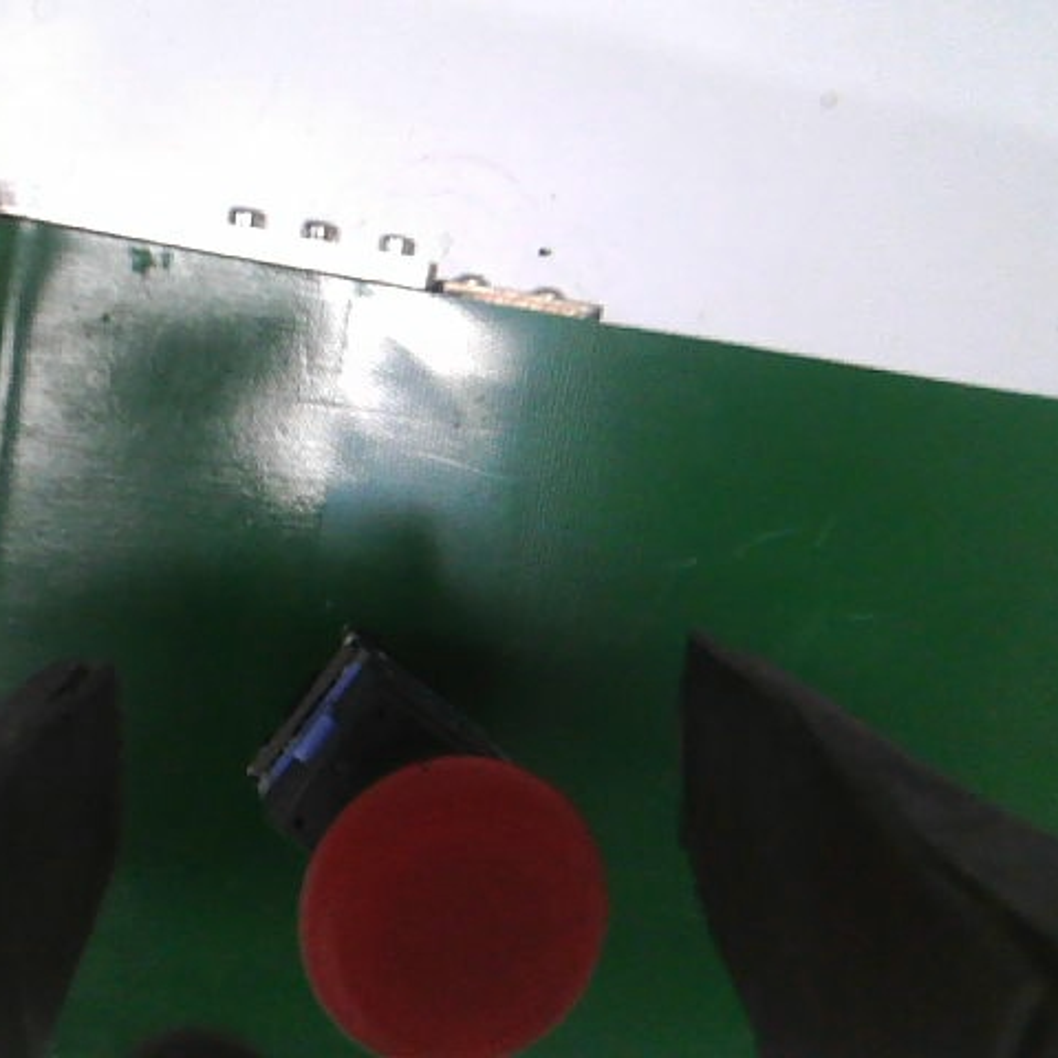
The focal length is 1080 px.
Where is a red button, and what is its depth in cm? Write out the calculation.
Location: (452, 904)
Edge pixels: (300, 907), (607, 907)
Size in the image = 607 - 300 = 307 px
True size: about 3.7 cm
Depth = focal length * true size / size in the image = 1080 * 3.7 / 307 = 13.0 cm
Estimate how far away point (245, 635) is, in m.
0.197
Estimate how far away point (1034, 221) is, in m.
0.289
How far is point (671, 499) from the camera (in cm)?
20.7
